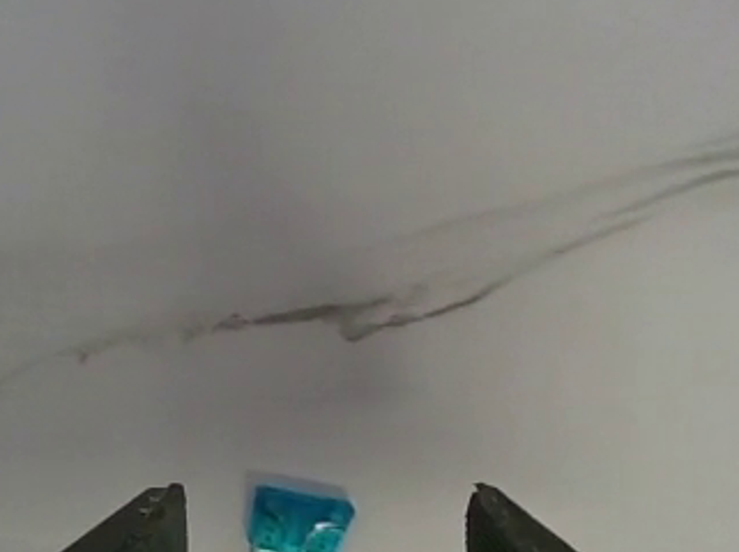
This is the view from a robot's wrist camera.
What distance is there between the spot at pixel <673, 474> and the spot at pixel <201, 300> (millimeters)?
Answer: Roughly 102mm.
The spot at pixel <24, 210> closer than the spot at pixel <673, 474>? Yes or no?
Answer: Yes.
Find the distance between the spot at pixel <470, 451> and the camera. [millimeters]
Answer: Roughly 175mm.
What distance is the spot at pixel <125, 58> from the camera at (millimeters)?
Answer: Roughly 161mm.
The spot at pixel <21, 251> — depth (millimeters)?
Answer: Roughly 158mm.
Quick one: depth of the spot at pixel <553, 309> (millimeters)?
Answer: Roughly 178mm.
